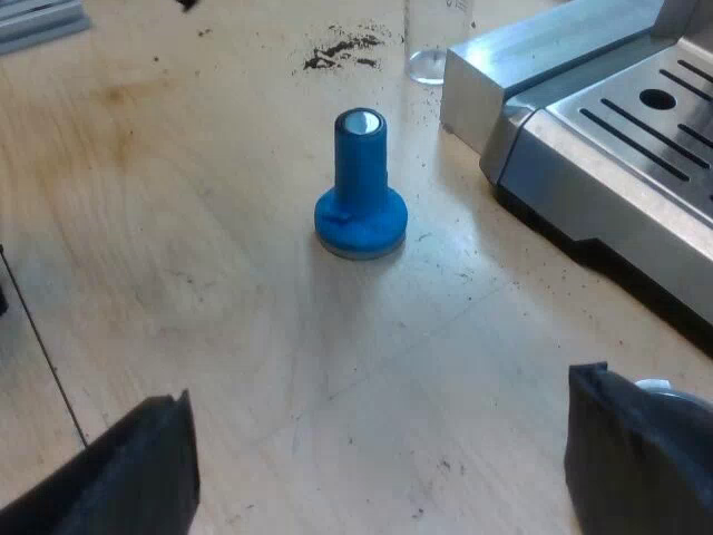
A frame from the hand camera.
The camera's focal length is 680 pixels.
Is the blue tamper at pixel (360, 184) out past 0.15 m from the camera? Yep.
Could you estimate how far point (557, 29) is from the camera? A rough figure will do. 0.41 m.
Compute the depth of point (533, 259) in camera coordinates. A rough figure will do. 0.36 m.
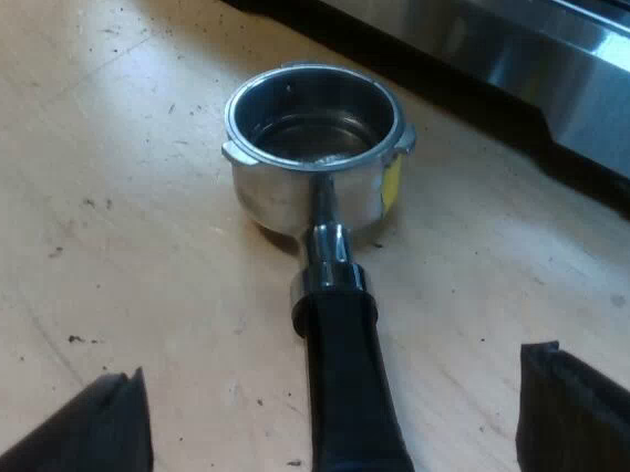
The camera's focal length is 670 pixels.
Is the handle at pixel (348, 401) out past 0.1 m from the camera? Yep.
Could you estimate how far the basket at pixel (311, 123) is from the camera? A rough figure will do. 0.25 m.
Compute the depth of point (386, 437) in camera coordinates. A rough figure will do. 0.17 m.
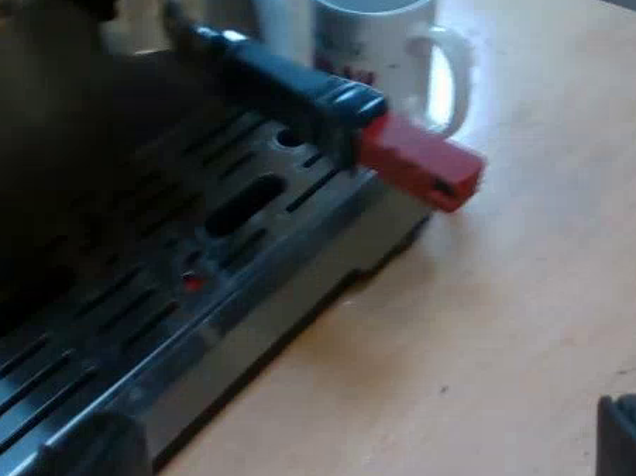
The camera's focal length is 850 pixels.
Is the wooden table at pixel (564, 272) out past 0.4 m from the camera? Yep.
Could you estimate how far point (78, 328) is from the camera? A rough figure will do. 0.39 m.
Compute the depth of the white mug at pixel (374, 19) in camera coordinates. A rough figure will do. 0.51 m.
